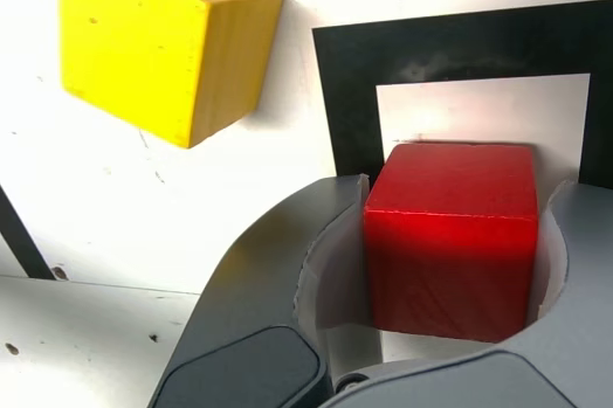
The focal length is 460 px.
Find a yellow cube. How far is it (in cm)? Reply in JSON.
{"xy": [164, 36], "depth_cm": 10.9}
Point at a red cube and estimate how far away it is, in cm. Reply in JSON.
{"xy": [454, 235], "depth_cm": 10.4}
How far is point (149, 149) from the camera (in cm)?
17.9
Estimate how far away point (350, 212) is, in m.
0.104
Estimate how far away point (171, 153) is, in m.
0.177
